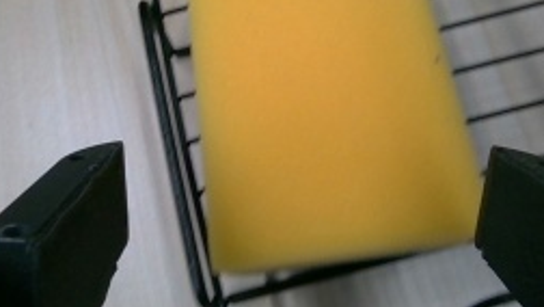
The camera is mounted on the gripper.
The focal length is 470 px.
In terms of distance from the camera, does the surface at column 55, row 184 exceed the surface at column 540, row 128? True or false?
false
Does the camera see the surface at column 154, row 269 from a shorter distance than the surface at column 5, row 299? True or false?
false
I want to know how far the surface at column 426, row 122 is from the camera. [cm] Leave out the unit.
12.3
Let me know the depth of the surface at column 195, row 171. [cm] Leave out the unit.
19.1
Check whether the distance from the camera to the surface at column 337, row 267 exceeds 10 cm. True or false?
true
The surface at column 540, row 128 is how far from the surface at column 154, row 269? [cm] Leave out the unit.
16.2
